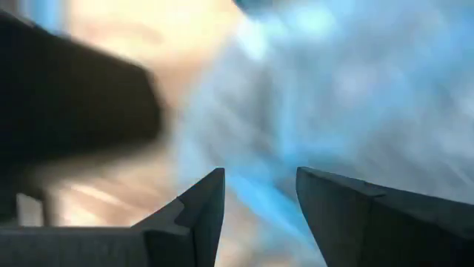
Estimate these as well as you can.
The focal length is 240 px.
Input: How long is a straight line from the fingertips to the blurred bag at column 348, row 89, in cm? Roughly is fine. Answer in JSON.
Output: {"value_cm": 18}
